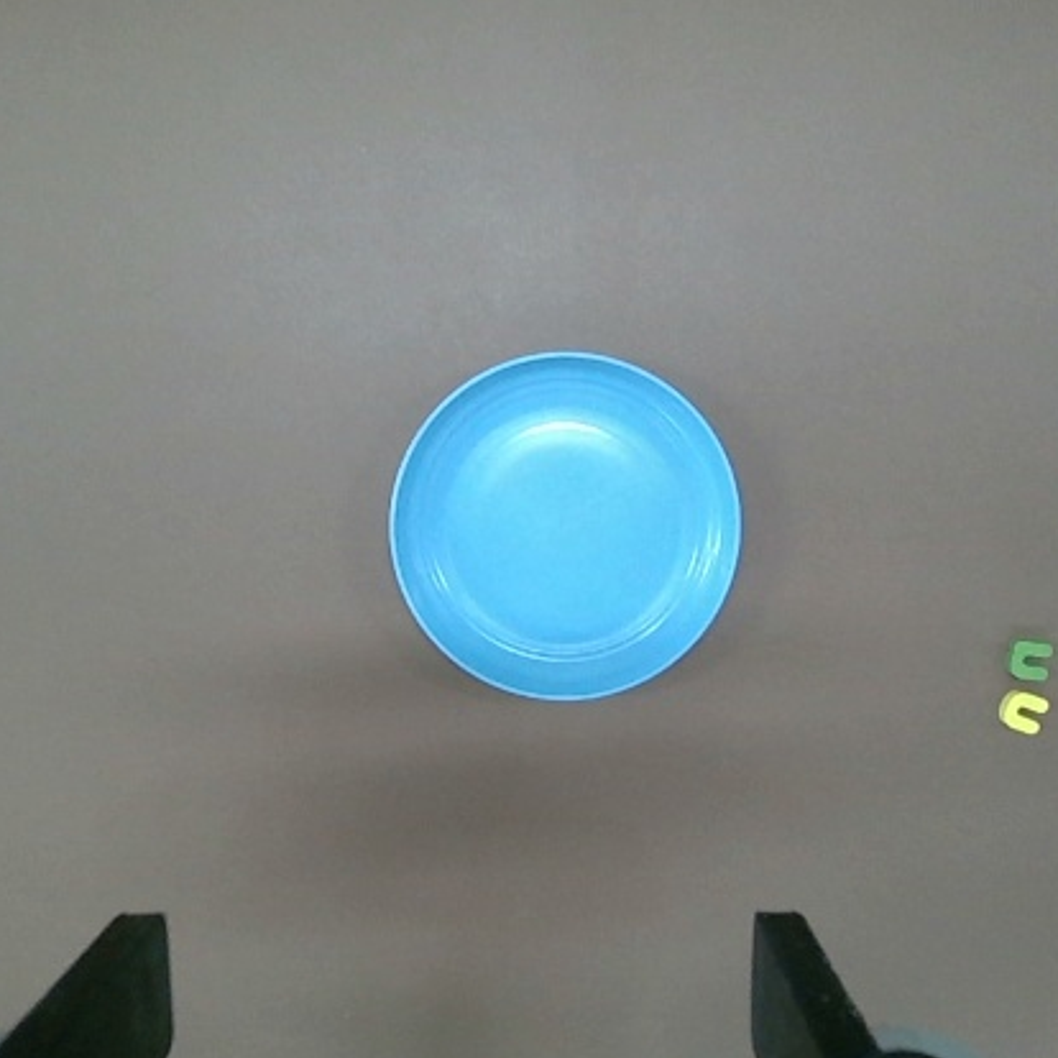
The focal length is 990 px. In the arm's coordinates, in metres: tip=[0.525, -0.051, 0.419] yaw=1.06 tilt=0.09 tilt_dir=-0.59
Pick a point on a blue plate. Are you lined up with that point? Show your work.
Blue plate: at (566, 499)
Spot straight below the gripper: (514, 543)
Offset right in the image ≈ 0.031 m
Offset up in the image ≈ 0.025 m
Image right, in the arm's axes = (cos(yaw), sin(yaw)) = (cos(1.06), sin(1.06)) = (0.489, 0.872)
Image up, in the arm's axes = (-sin(yaw), cos(yaw)) = (-0.872, 0.489)
Move = offset right · image right + offset up · image up = 0.031 · (0.489, 0.872) + 0.025 · (-0.872, 0.489) = (-0.007, 0.039) m
Goal = tip + move = (0.525, -0.051) + (-0.007, 0.039) = (0.518, -0.012) m
Distance to move = √((-0.007)² + 0.039²) = 0.040 m
Lined up (within 0.02 m)? 0.040 ≥ 0.02, so no
